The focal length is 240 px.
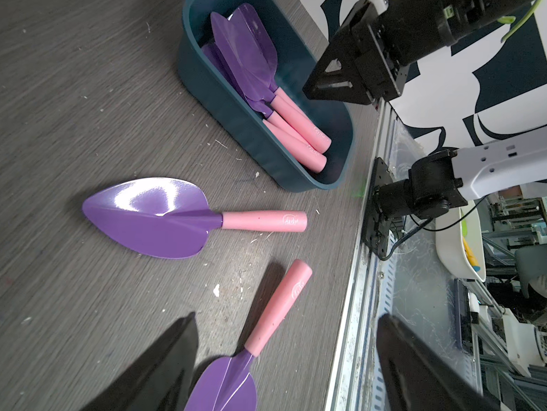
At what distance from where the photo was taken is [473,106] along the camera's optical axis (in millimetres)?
541

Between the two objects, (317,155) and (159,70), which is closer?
(159,70)

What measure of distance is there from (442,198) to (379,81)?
0.826ft

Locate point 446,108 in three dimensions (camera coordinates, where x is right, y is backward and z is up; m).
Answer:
(0.437, -0.567, 0.229)

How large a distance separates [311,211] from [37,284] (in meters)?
0.290

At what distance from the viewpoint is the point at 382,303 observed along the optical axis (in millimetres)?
410

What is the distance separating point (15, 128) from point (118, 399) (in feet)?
0.690

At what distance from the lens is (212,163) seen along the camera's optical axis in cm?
26.8

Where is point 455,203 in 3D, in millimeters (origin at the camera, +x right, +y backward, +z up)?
(281, -350, 4)

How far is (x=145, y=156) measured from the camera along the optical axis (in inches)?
8.96

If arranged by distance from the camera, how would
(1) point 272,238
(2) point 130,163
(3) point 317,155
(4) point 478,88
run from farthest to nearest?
1. (4) point 478,88
2. (3) point 317,155
3. (1) point 272,238
4. (2) point 130,163

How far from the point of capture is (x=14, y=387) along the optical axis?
155 mm

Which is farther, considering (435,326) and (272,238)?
(435,326)

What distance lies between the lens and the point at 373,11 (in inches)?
6.81

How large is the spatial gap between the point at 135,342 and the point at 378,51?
28.7cm

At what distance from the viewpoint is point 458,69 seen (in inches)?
19.74

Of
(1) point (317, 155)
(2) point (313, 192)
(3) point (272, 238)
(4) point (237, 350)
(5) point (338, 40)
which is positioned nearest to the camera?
(5) point (338, 40)

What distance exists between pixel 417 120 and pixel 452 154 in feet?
1.079

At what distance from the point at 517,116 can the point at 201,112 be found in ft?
2.312

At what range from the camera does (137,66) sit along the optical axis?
9.41 inches

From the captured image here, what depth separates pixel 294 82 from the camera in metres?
0.349

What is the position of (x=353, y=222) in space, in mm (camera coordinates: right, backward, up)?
(144, -412, -27)

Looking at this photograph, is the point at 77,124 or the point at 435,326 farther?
the point at 435,326
